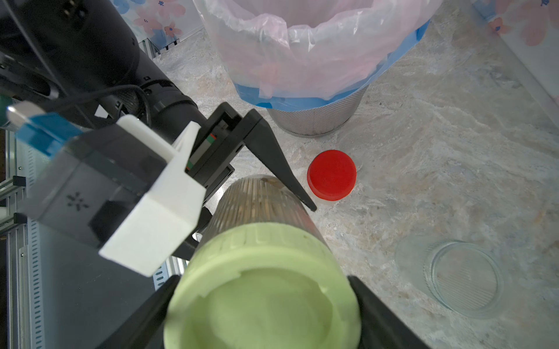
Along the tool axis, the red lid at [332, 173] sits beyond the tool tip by 20cm.
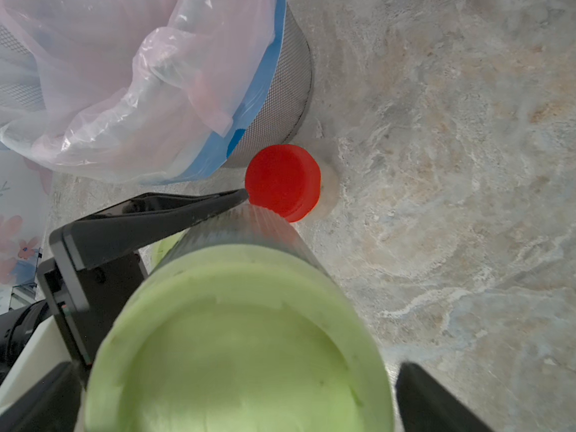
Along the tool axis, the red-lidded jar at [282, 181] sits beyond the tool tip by 22cm.
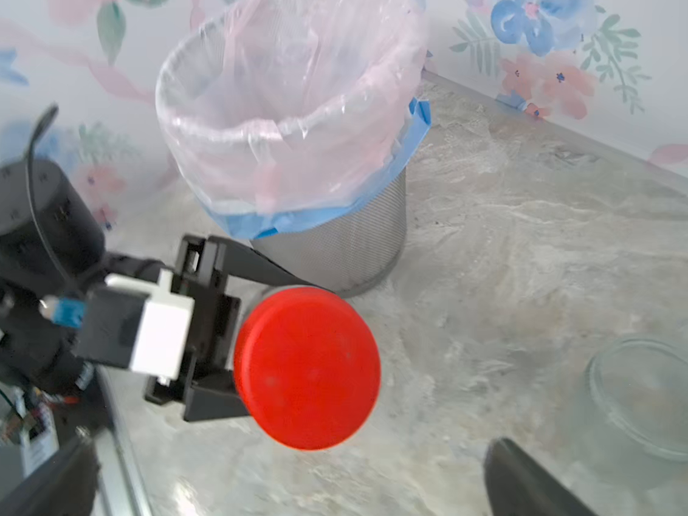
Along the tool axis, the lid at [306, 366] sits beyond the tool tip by 7cm.
